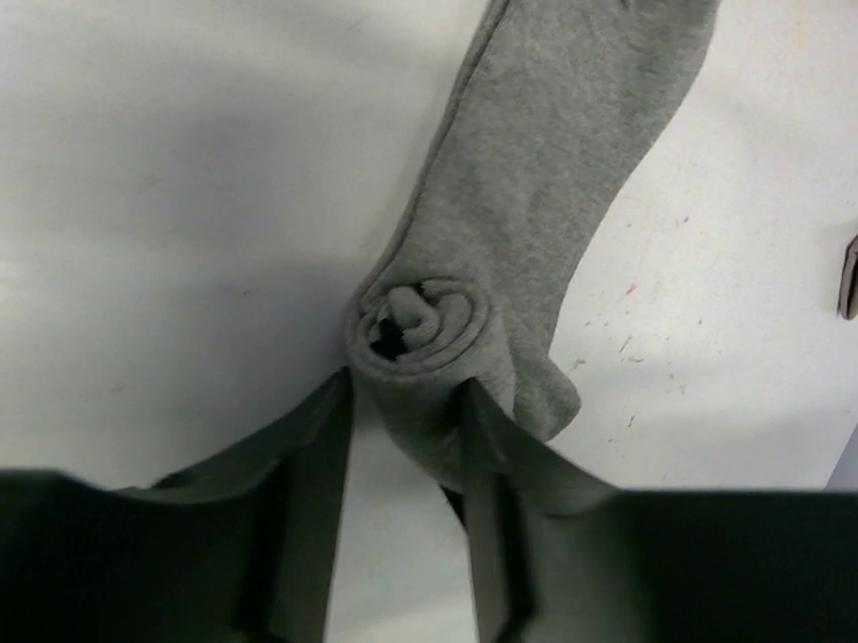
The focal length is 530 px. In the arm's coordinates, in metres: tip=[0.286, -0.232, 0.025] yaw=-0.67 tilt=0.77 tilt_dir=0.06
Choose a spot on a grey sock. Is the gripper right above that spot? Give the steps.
Grey sock: at (570, 86)
Where the gripper would land: (406, 387)
Gap right in the image ≈ 0.065 m
Gap up in the image ≈ 0.079 m
Image right, in the arm's axes = (cos(yaw), sin(yaw)) = (cos(-0.67), sin(-0.67)) = (0.784, -0.621)
Image up, in the arm's axes = (-sin(yaw), cos(yaw)) = (0.621, 0.784)
Move = gap right × image right + gap up × image up = 0.065 × (0.784, -0.621) + 0.079 × (0.621, 0.784) = (0.100, 0.022) m
New position = tip + move = (0.286, -0.232) + (0.100, 0.022) = (0.386, -0.210) m
Distance to move = √(0.100² + 0.022²) = 0.102 m
Lined up (within 0.02 m)? 0.102 ≥ 0.02, so no
